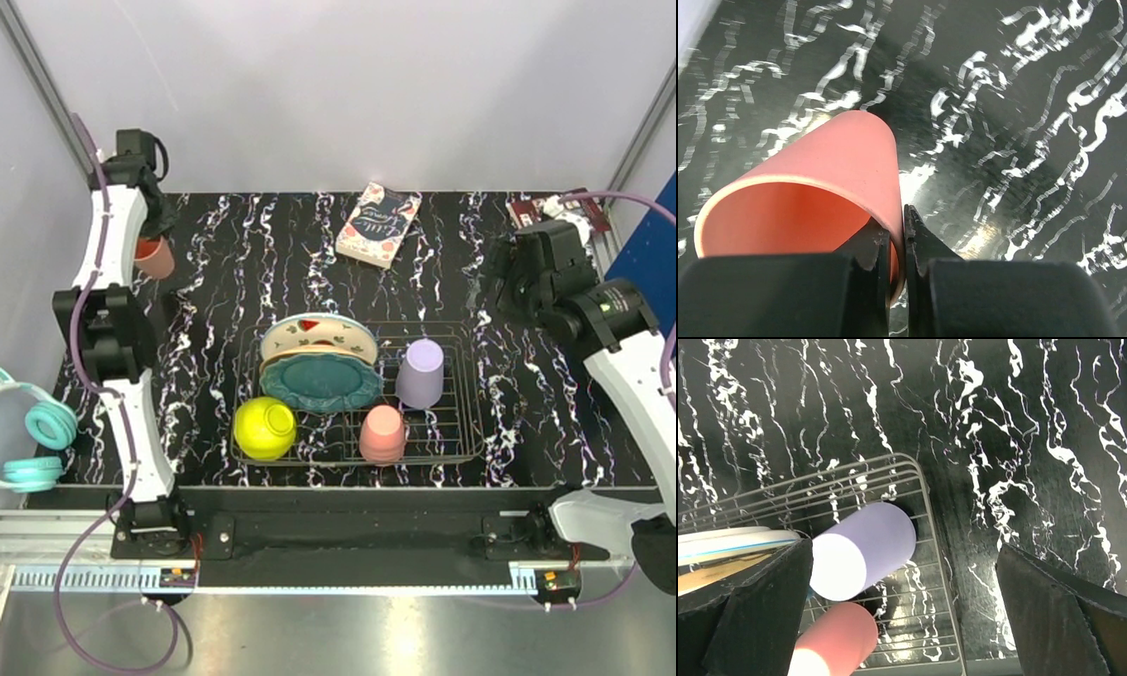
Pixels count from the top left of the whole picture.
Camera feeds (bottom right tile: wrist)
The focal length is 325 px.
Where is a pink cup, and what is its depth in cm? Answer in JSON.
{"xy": [832, 650], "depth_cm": 32.8}
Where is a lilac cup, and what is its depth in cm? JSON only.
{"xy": [861, 550], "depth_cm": 27.1}
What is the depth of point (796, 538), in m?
0.366
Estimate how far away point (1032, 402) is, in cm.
36.9
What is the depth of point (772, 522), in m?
0.466
